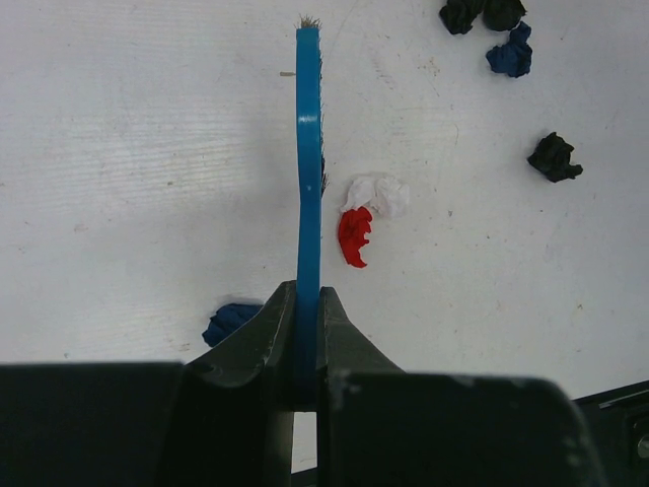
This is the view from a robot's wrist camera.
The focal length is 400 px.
**Question:** Is the surface at 392,238 further away from the camera than the surface at 198,156?
A) Yes B) No
**Answer:** A) Yes

**Question:** Straight-line distance, the surface at 350,97 to the surface at 486,37?
A) 0.233 metres B) 0.048 metres C) 0.138 metres D) 0.082 metres
**Answer:** C) 0.138 metres

**Question:** Depth of the surface at 539,182 from the viewer?
A) 0.081 metres B) 0.136 metres C) 0.228 metres D) 0.382 metres
**Answer:** D) 0.382 metres

